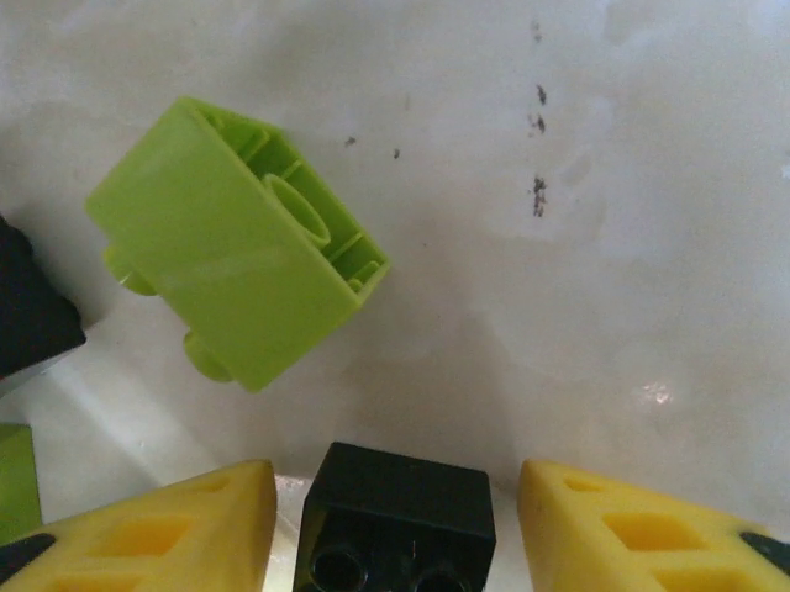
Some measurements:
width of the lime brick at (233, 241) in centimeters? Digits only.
3.1
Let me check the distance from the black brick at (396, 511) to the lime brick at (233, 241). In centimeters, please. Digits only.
5.0
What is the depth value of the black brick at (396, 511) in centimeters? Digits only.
7.9
